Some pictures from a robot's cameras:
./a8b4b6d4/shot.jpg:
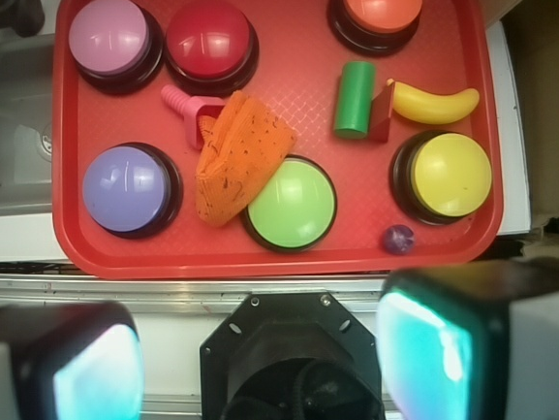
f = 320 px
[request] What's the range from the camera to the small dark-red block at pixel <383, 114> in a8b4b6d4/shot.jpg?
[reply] 10.4 inches
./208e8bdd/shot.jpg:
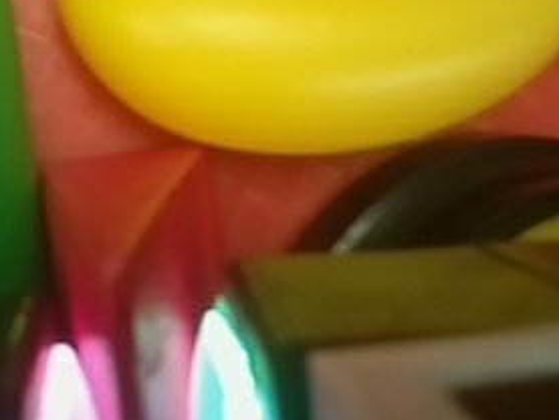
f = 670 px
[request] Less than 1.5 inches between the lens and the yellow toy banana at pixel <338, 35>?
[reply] Nope
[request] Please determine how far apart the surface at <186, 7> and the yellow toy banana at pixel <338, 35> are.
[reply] 0.8 inches
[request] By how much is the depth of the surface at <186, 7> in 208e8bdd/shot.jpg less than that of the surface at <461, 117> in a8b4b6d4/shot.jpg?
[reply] 8.2 inches
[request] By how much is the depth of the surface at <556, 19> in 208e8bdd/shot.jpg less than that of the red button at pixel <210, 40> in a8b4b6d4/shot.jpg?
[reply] 6.4 inches
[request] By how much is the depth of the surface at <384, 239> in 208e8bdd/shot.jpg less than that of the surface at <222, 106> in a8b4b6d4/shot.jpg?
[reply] 6.5 inches
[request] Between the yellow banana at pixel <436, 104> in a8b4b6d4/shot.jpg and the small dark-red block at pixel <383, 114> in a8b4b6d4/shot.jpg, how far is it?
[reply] 2.4 inches
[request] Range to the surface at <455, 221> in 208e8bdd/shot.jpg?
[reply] 3.8 inches
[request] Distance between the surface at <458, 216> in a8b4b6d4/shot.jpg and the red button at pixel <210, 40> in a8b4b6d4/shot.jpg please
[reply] 10.1 inches
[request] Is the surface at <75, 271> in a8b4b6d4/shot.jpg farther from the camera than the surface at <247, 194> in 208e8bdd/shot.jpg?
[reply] Yep
